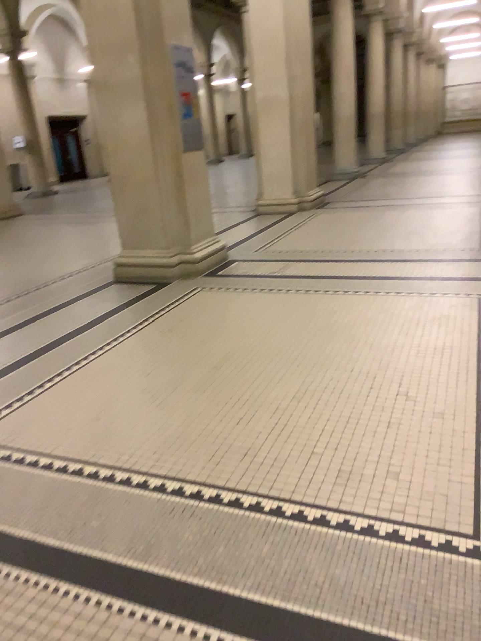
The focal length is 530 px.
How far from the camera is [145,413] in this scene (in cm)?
267

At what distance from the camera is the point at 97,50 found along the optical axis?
4.62 meters

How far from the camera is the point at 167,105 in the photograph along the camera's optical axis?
4793 millimetres

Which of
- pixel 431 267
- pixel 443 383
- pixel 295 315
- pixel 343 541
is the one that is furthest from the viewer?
pixel 431 267

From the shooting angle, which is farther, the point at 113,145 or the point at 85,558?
the point at 113,145

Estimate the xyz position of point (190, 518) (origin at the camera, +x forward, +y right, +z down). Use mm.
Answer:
(1887, -175, 731)

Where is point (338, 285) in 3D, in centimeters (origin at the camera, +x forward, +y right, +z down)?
(448, 84, -24)

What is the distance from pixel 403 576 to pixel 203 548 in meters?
0.63

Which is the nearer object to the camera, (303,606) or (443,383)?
(303,606)

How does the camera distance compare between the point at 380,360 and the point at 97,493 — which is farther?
the point at 380,360

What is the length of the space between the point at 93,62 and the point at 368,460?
4239 millimetres

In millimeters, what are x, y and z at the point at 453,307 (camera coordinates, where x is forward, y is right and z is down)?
(3672, 1486, -38)

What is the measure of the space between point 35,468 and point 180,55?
399cm

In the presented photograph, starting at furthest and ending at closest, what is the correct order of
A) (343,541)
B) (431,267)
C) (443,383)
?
(431,267), (443,383), (343,541)

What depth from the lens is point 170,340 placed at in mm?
3598

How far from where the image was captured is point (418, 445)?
7.10ft

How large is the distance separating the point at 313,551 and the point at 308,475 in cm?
38

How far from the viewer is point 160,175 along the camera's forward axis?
4949mm

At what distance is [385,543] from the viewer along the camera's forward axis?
5.52 ft

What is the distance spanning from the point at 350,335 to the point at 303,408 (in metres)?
0.96

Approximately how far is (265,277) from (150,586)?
11.5 ft

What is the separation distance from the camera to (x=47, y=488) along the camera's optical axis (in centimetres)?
214

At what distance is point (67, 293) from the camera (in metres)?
4.97
